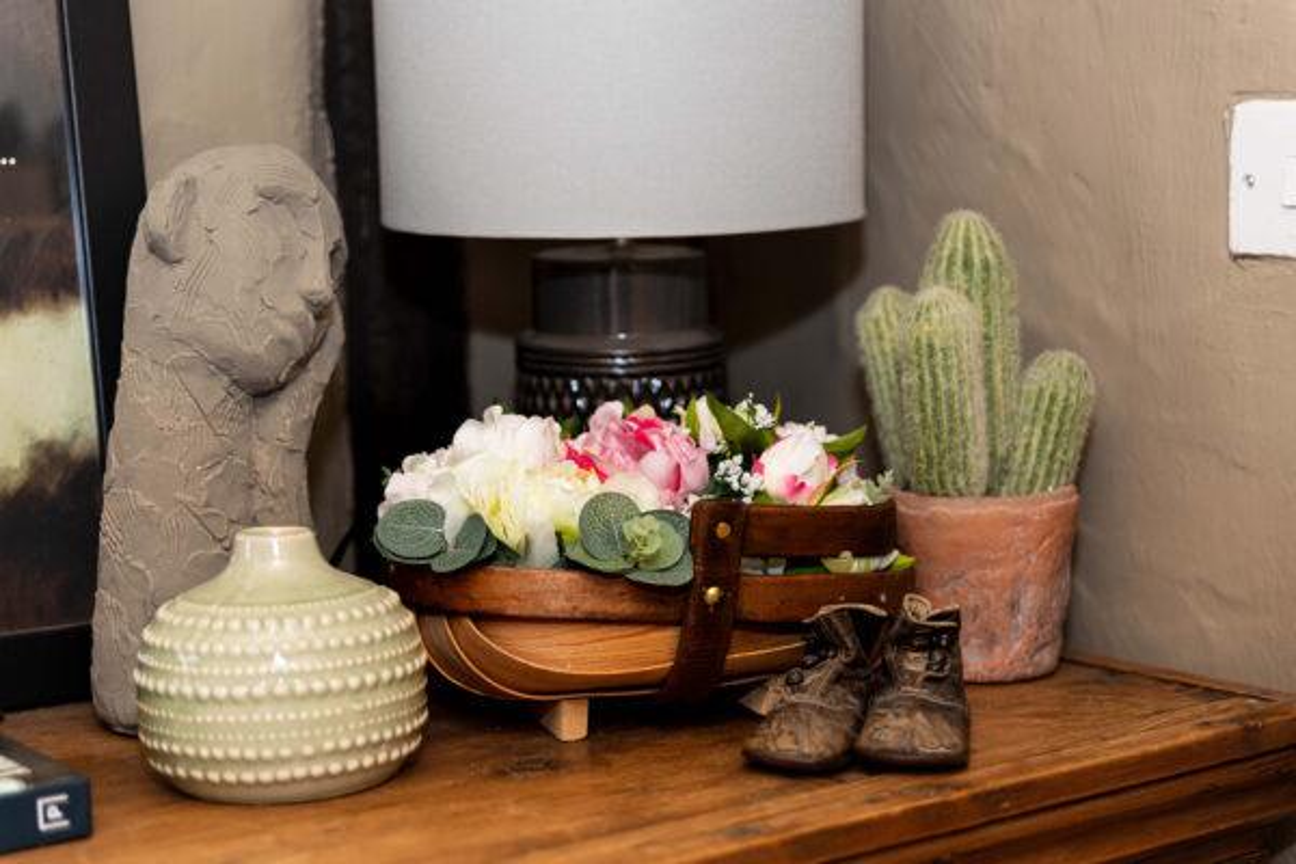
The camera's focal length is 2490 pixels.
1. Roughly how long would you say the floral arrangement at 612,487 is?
25 centimetres.
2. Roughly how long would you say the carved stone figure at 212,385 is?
30 centimetres.
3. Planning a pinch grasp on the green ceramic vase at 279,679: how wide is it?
13 centimetres.
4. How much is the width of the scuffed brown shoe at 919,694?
4 centimetres.
